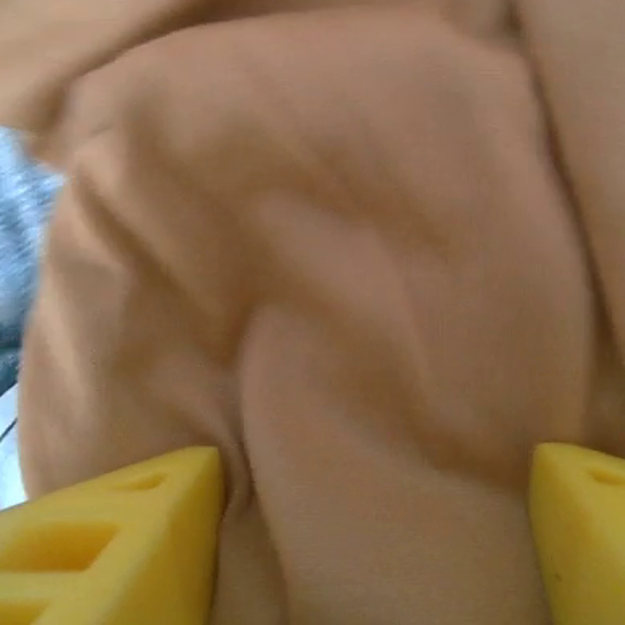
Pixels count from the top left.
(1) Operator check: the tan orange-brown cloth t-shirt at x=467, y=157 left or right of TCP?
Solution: Right.
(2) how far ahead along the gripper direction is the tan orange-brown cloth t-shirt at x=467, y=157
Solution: 0.5 inches.
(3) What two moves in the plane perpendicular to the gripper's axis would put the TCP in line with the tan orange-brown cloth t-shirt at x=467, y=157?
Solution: 0.5 inches to the right, 1.8 inches up.
